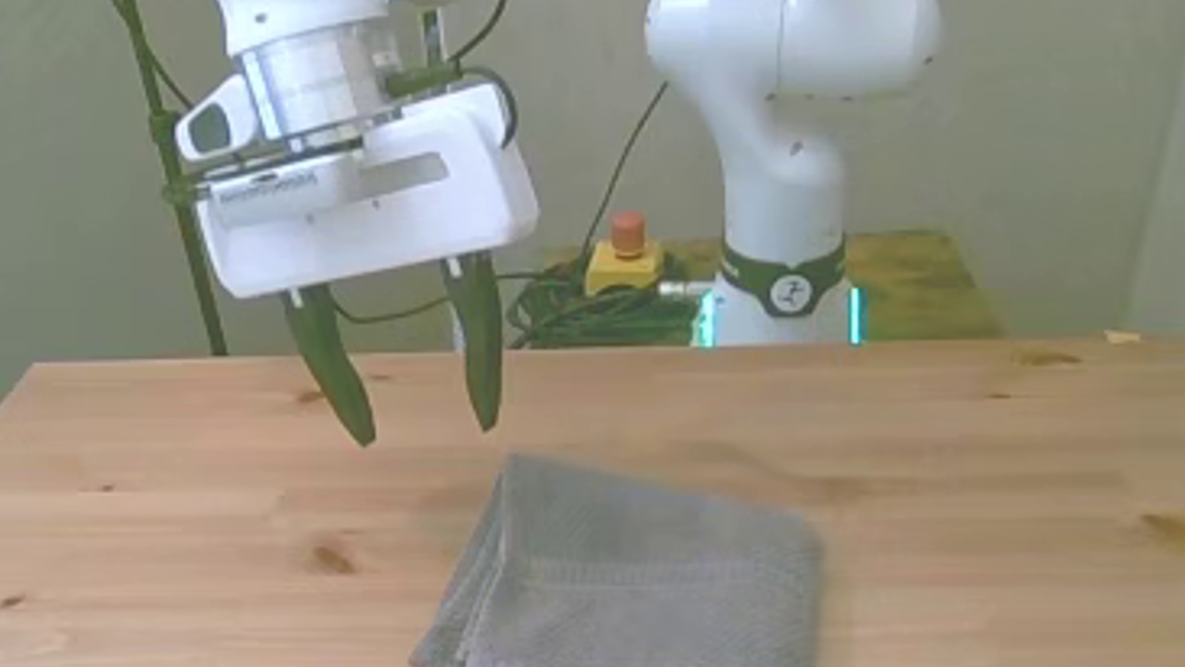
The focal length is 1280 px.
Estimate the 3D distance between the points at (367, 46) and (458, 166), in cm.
7.7
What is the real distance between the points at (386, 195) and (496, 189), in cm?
6.5
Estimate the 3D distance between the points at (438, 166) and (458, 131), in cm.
2.4
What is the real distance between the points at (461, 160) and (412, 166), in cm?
3.1
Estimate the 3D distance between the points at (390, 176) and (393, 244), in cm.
3.6
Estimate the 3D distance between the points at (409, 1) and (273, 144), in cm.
11.5
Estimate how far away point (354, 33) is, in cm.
64.5
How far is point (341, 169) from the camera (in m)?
0.680
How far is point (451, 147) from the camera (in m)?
0.645
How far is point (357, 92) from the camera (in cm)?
65.0
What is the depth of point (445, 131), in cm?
64.3
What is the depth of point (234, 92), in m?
0.660
